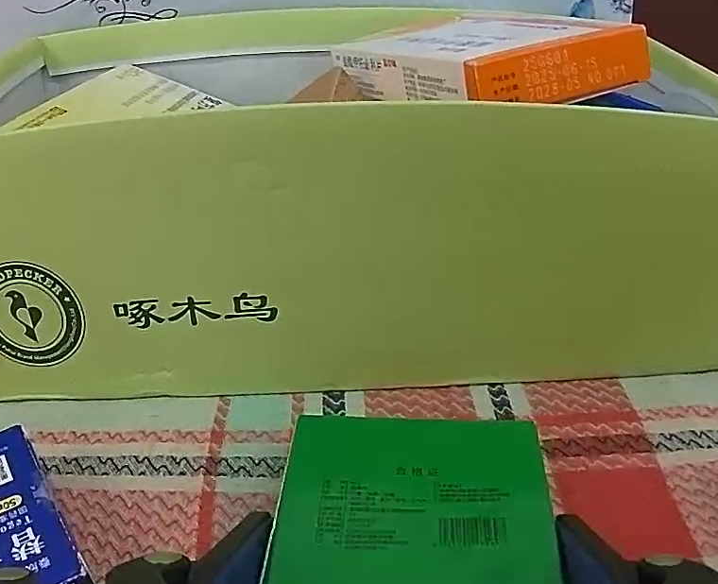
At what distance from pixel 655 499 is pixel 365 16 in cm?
23.1

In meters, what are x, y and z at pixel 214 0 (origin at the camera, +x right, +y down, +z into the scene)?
(-0.066, -0.132, 0.294)

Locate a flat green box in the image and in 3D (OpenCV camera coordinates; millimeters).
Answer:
[410,537], at (10, 48, 131)

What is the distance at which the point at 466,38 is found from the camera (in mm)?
218

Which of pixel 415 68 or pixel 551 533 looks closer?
pixel 551 533

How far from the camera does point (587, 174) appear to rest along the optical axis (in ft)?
0.566

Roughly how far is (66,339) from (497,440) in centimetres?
12.5

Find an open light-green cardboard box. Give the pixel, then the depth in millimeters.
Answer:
(330,249), 182 millimeters

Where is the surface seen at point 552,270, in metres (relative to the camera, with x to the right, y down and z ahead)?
(0.053, -0.006, 0.189)

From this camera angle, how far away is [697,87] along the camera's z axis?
9.09 inches

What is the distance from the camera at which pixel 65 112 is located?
22.8cm

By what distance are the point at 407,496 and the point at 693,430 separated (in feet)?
0.345

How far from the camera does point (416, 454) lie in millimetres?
151

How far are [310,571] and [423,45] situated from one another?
0.168 meters

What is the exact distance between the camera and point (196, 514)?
6.55 inches

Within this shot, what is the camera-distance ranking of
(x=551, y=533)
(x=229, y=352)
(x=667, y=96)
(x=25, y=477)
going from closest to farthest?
(x=551, y=533)
(x=25, y=477)
(x=229, y=352)
(x=667, y=96)

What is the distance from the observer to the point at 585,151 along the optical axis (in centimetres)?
16.9

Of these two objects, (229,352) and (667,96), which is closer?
(229,352)

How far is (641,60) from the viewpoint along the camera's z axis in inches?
7.92
